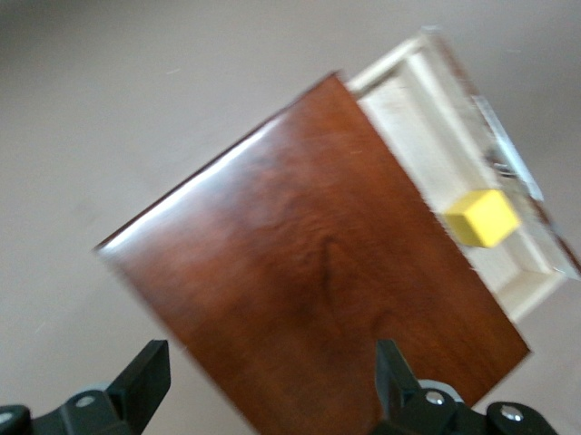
the yellow block at pixel (483, 217) camera depth: 39 cm
the yellow block at pixel (483, 217) lateral offset relative to the gripper: 22 cm right
the yellow block at pixel (483, 217) vertical displacement from end effector boresight, wrist camera: 5 cm up
